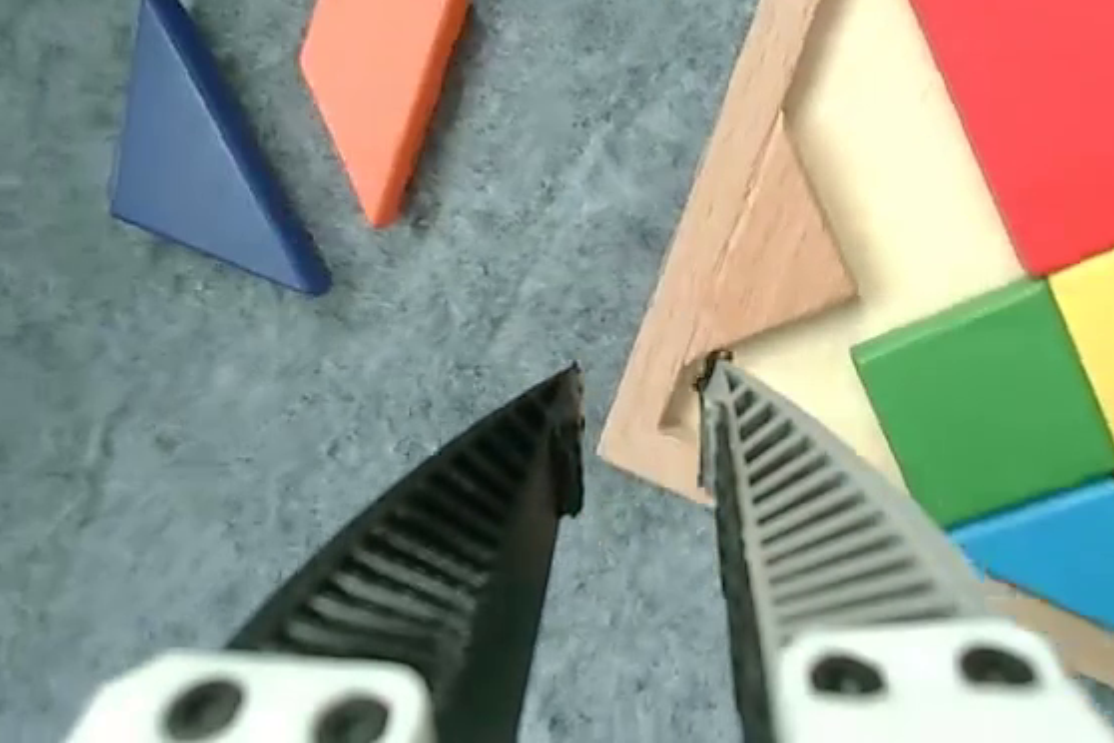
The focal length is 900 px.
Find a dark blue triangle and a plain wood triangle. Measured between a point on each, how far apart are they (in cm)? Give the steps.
Dark blue triangle: pixel (196, 152), depth ≈ 17.9 cm
Plain wood triangle: pixel (777, 262), depth ≈ 16.8 cm
Difference in the image plane ≈ 11.5 cm
Depth difference = 17.9 − 16.8 = 1.1 cm
Straight-line distance = √(difference in the image plane² + depth difference²) = √(11.5² + 1.1²) = 11.6 cm
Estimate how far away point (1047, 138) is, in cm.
15.1
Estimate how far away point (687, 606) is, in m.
0.185
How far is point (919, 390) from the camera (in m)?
0.161
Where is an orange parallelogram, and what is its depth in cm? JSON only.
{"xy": [388, 12], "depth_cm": 16.8}
